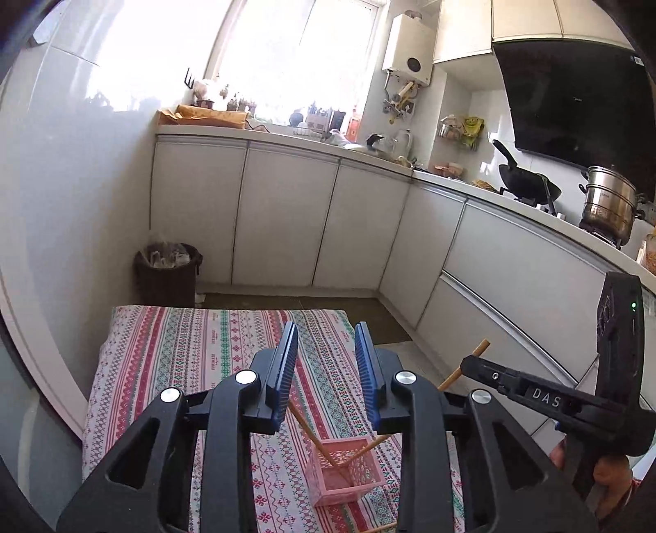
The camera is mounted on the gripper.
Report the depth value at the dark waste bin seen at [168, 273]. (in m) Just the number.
0.737
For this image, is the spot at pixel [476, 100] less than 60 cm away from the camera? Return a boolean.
false
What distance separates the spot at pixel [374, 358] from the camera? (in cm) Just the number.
9.1
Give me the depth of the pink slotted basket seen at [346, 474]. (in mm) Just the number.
275
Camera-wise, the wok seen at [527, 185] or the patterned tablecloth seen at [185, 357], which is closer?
patterned tablecloth
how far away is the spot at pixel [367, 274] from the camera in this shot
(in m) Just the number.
1.361
